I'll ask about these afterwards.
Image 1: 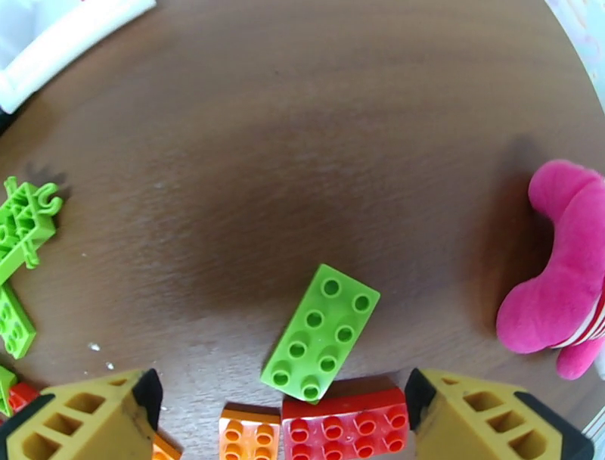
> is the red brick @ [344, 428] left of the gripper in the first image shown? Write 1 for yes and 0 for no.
0
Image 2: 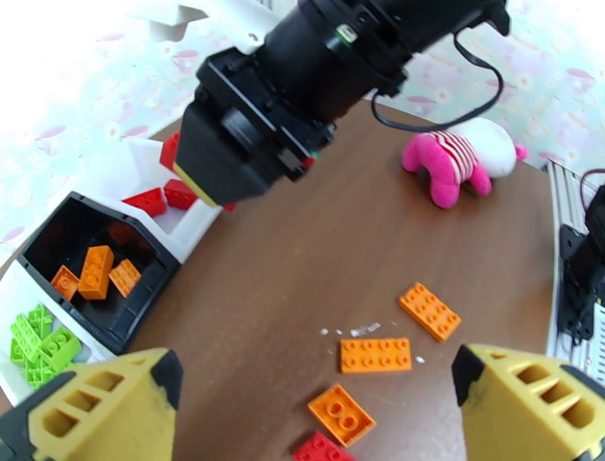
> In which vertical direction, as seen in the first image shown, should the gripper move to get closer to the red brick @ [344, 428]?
down
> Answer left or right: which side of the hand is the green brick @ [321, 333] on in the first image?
right
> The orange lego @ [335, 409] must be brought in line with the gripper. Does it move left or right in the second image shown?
left
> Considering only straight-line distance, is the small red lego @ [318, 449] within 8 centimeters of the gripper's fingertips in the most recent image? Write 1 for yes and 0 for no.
0
